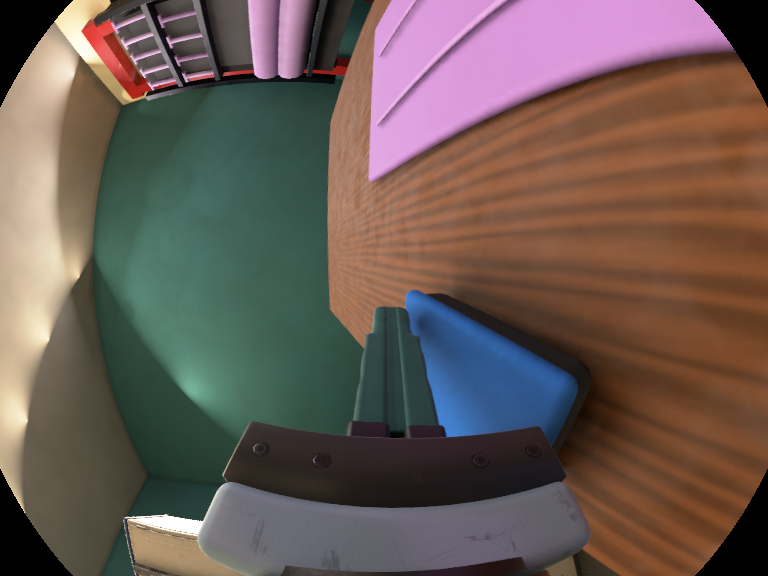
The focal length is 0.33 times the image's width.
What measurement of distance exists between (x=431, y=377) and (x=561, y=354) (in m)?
0.081

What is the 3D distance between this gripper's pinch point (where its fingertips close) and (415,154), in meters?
0.147

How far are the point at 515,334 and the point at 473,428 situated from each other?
50mm

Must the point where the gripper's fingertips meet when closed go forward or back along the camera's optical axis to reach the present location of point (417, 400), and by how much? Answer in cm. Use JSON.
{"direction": "back", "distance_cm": 8.5}

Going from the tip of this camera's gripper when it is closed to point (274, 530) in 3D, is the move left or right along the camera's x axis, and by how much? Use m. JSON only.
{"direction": "left", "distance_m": 0.024}

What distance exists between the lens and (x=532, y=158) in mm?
102

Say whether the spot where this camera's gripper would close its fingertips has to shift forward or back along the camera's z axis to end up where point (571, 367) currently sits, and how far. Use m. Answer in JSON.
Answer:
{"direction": "back", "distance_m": 0.092}

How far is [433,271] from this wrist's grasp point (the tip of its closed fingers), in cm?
6.4

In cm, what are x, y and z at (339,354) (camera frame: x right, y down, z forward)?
(-31.5, 47.1, 175.2)

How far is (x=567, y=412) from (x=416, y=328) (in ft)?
0.362

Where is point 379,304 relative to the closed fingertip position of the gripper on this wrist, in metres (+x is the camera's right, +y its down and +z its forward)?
(-0.010, 0.003, 0.184)

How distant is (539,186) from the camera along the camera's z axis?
0.332 ft

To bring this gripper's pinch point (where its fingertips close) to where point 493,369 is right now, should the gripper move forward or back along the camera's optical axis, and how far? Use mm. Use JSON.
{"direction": "back", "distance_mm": 71}

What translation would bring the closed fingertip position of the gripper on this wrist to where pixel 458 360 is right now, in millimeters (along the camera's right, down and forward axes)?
(33, 16, -47)

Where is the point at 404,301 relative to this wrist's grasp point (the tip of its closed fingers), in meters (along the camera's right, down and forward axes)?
(0.017, -0.006, 0.101)

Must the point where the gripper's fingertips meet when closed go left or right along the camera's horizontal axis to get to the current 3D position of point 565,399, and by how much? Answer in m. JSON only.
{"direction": "right", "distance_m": 0.055}

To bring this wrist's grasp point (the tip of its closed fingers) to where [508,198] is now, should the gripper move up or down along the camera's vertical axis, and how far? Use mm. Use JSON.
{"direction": "up", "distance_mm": 69}

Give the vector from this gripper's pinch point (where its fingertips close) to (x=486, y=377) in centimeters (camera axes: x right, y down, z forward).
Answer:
(4.0, 1.9, -6.7)

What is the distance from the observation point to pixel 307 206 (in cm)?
161.7

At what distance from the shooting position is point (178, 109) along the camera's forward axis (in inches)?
46.64
